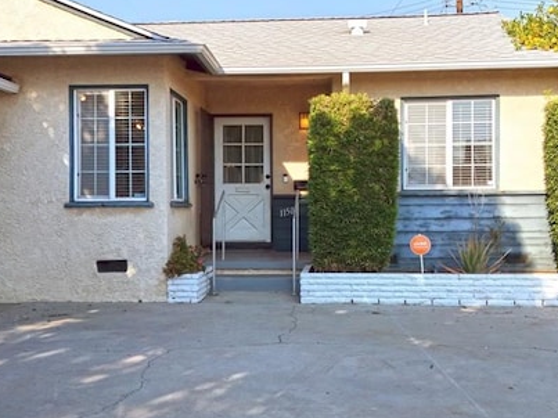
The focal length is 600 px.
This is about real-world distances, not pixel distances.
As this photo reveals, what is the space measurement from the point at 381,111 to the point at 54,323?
4.69 m

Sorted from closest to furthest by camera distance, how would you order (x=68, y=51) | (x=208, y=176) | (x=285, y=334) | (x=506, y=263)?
(x=285, y=334) → (x=68, y=51) → (x=506, y=263) → (x=208, y=176)

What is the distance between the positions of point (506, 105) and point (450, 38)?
2.06 meters

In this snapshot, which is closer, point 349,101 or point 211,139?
point 349,101

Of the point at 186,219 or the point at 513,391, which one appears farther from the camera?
the point at 186,219

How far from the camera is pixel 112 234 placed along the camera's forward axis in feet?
26.4

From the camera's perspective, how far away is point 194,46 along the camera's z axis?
24.7 feet

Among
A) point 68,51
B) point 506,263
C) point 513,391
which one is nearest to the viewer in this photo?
point 513,391

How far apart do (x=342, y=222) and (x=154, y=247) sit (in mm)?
2518

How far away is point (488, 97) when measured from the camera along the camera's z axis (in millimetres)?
9038

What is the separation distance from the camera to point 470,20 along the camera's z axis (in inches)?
468

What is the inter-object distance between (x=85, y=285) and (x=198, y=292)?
1.53m

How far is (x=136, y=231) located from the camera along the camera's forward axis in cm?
802

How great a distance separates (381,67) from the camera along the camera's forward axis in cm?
867

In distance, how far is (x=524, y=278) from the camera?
7.54 metres

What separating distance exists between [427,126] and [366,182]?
2093 mm

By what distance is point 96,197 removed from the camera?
816cm

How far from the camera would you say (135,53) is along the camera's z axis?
755 centimetres

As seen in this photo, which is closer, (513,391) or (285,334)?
(513,391)

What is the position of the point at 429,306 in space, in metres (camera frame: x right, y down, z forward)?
(1.92, 1.24, 7.57)

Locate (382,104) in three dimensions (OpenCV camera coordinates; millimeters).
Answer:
(1343, -1351, 7713)

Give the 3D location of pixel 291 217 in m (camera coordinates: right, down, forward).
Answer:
(0.23, 0.16, 10.71)

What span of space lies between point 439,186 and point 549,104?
6.31 ft
